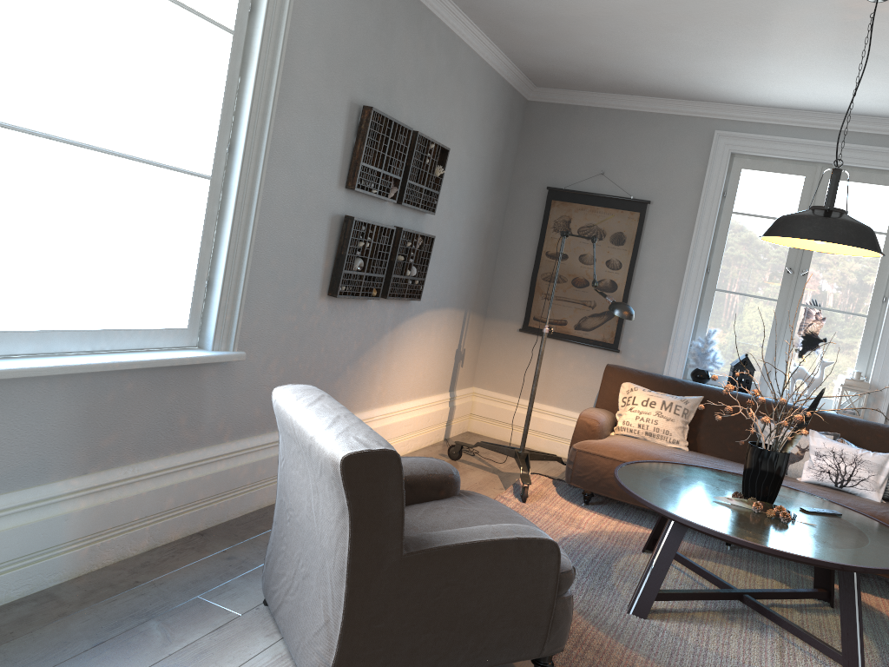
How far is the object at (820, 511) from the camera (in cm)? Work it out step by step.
Endpoints: (799, 509), (842, 513)
Real span ≈ 19.7 cm
Apparent span = √((842 − 799)² + (513 − 509)²) = 43 px
Focal length ≈ 770 px
Depth = focal length × real span / apparent span = 770 × 19.7 / 43 = 352.8 cm
